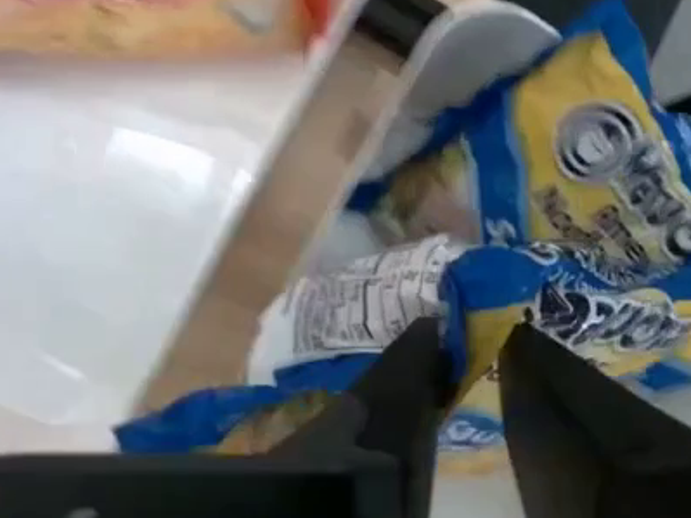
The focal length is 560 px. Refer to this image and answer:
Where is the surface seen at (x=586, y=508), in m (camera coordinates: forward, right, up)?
(0.061, 0.027, -0.028)

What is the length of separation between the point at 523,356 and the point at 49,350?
0.176 metres

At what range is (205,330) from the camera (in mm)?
221

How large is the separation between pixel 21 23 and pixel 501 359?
0.164 m

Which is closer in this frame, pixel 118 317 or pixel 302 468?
pixel 302 468

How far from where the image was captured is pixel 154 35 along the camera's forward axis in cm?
17.9

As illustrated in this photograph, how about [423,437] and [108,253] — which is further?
[108,253]

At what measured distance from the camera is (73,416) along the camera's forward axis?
0.207 m

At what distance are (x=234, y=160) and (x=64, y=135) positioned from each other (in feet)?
0.187

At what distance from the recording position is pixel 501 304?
4.00 inches

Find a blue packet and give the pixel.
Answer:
(619, 262)

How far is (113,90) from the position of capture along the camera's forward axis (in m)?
0.211

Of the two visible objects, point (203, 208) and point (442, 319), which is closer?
point (442, 319)

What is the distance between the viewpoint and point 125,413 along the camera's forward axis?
212 mm

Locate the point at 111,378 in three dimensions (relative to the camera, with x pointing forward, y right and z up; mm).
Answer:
(209, -81, -42)

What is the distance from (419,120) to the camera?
166 millimetres

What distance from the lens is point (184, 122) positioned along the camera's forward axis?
21.4 centimetres

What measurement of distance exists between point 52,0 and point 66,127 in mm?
55
